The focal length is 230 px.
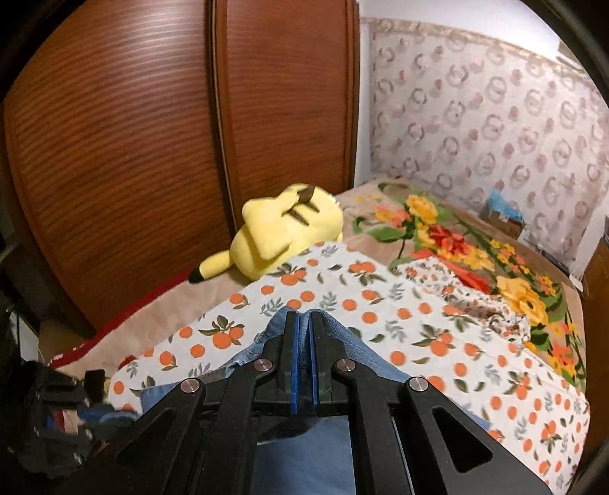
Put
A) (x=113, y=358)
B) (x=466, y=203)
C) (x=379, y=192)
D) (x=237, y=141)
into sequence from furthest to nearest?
(x=466, y=203)
(x=379, y=192)
(x=237, y=141)
(x=113, y=358)

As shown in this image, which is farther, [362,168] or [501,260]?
[362,168]

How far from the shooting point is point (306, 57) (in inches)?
30.35

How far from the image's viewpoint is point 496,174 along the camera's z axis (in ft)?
4.15

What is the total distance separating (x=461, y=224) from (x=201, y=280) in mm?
1069

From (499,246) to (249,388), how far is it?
1186mm

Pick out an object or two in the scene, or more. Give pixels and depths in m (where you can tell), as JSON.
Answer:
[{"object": "floral blanket", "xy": [476, 251], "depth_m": 0.793}, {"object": "orange-print sheet", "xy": [381, 305]}, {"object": "brown slatted wardrobe doors", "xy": [152, 133]}]

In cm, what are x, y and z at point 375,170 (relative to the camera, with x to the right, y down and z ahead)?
(58.3, -78.9, 190.9)

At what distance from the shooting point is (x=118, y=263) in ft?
1.95

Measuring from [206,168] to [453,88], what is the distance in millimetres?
1721

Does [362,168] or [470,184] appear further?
[362,168]

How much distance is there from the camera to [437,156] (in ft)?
4.95

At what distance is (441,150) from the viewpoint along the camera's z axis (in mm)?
1467

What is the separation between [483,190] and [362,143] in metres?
1.08

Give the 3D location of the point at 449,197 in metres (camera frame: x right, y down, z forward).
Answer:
(1.107, -0.503, 1.593)

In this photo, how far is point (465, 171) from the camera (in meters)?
1.42

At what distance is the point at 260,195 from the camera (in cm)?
96.9

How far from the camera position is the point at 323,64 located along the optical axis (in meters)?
0.86
